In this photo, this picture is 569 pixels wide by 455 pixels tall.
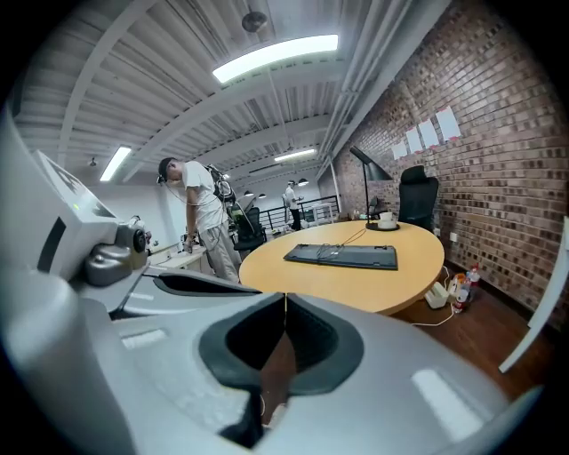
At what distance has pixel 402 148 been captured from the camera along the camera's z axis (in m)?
1.383

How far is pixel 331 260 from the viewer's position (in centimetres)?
46.0

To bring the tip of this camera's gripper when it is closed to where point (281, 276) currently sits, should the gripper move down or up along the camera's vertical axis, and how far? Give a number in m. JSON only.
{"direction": "down", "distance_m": 0.131}

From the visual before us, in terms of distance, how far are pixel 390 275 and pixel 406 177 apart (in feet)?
4.658

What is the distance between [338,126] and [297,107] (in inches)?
42.17

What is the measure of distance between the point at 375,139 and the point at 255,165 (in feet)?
13.322

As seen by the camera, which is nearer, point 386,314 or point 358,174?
point 386,314

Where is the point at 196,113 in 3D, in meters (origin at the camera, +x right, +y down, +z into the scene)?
(-1.397, -1.750, 1.499)

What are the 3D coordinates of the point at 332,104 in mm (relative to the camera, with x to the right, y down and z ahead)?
(1043, -2705, 2315)

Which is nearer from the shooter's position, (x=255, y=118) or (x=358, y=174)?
(x=255, y=118)

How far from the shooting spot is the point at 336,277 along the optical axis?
37.7cm

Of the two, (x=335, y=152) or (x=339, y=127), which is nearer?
(x=339, y=127)

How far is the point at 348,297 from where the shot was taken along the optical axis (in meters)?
0.285

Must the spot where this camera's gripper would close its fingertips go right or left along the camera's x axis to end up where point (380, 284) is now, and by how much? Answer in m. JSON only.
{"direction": "right", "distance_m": 0.249}

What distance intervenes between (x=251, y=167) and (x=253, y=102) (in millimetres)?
2988

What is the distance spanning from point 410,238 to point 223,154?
395.6 centimetres

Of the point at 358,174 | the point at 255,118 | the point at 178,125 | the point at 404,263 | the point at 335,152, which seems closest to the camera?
the point at 404,263

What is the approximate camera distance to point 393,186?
6.026 feet

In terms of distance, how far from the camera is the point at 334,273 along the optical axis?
40.3cm

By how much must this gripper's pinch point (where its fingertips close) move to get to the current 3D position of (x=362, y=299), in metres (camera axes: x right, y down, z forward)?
(0.181, 0.119, 0.154)

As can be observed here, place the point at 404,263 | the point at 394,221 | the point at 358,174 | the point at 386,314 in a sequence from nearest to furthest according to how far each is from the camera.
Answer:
1. the point at 386,314
2. the point at 404,263
3. the point at 394,221
4. the point at 358,174

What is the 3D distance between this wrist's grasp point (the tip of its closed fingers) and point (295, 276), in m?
0.358

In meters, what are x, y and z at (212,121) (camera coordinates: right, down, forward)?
(-1.474, -2.063, 2.070)

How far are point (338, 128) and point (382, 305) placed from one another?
3.728 metres

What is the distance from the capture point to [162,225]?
3.171m

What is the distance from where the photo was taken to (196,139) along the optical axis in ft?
8.057

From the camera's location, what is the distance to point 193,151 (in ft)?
9.457
